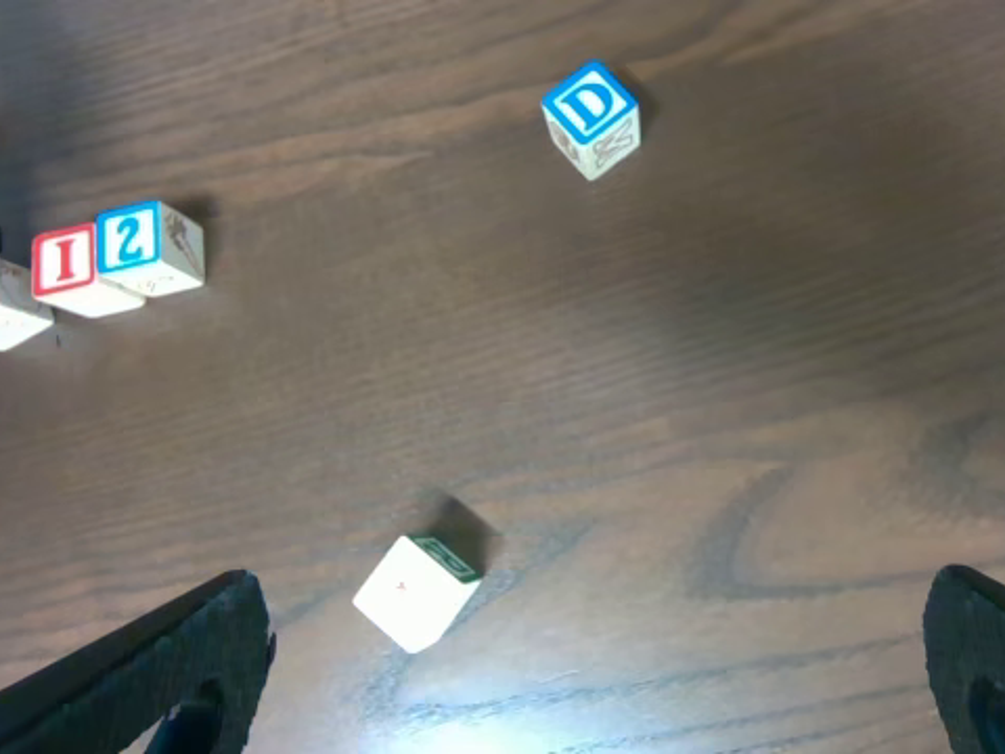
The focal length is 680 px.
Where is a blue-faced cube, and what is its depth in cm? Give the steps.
Pixel: (147, 254)
Edges: (150, 202), (150, 296)
Apparent size = 296 - 202 = 94 px
Physical size ~ 4.3 cm
Depth = focal length * physical size / apparent size = 680 * 4.3 / 94 = 31.1 cm
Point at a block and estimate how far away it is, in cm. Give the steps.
Pixel: (589, 107)
Edges: (565, 82), (623, 157)
Apparent size = sqrt((623 - 565)**2 + (157 - 82)**2) = 95 px
Physical size ~ 3.9 cm
Depth = focal length * physical size / apparent size = 680 * 3.9 / 95 = 27.9 cm
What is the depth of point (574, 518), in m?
0.272
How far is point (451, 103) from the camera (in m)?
0.318
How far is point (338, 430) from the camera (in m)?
0.291
